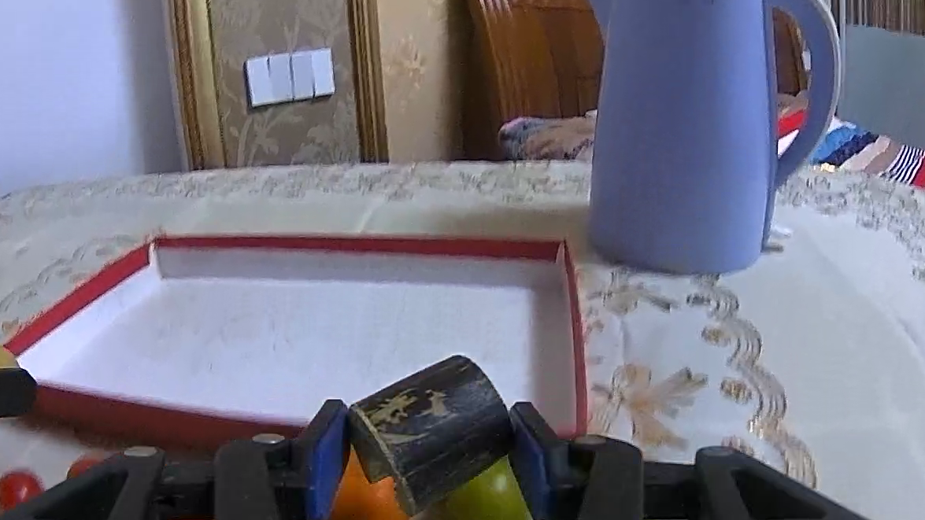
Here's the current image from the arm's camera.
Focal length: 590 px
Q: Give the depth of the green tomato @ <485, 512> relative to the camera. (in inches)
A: about 7.5 inches
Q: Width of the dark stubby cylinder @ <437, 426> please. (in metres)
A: about 0.036 metres
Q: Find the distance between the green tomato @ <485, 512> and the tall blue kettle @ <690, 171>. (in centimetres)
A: about 29.5 centimetres
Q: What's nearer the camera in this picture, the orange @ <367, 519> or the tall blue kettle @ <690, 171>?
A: the orange
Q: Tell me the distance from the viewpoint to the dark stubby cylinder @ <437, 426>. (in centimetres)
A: about 12.6 centimetres
